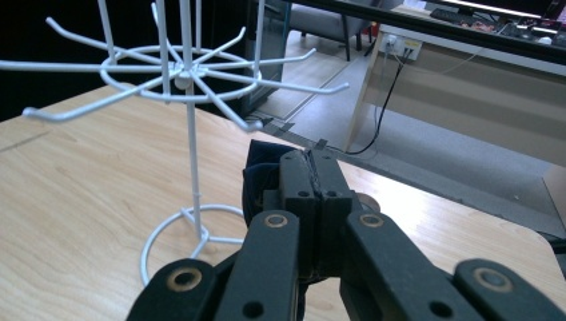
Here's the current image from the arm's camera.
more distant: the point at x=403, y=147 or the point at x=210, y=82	point at x=403, y=147
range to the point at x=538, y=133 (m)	1.21
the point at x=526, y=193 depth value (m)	1.56
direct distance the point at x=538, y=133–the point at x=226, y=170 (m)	1.40
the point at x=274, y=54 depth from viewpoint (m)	1.83
